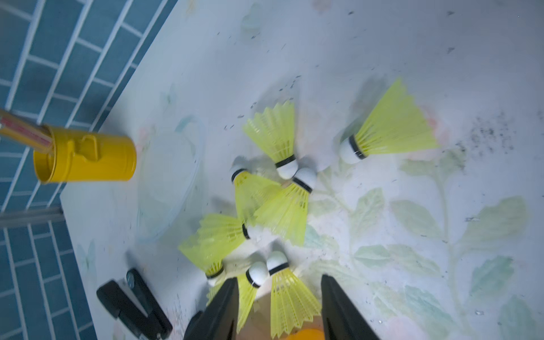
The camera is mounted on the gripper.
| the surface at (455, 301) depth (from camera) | 17.8 centimetres |
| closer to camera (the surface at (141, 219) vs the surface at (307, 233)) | the surface at (307, 233) |
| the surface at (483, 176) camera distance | 16.9 centimetres |
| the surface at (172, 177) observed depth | 35.8 centimetres |
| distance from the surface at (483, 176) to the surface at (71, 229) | 89.3 centimetres |
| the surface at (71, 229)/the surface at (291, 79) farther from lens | the surface at (71, 229) |
